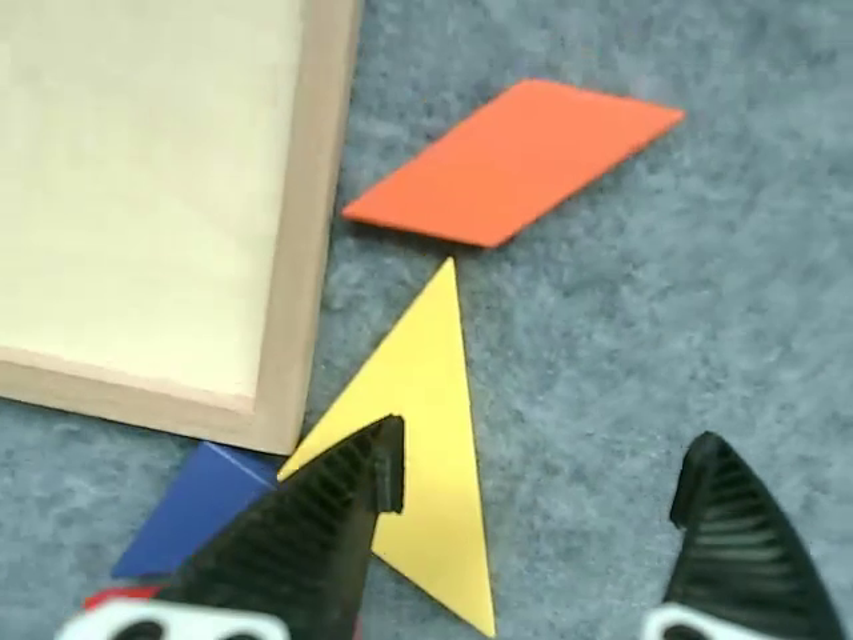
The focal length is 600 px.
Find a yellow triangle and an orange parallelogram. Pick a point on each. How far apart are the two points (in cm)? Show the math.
Yellow triangle: pixel (427, 427), depth ≈ 14.4 cm
Orange parallelogram: pixel (513, 160), depth ≈ 12.7 cm
Offset across the image ≈ 6.2 cm
Depth offset = 14.4 - 12.7 = 1.7 cm
Total distance = √(offset across the image² + depth offset²) = √(6.2² + 1.7²) = 6.4 cm
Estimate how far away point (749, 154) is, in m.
0.134
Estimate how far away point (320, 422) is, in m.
0.146
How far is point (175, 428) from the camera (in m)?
0.144
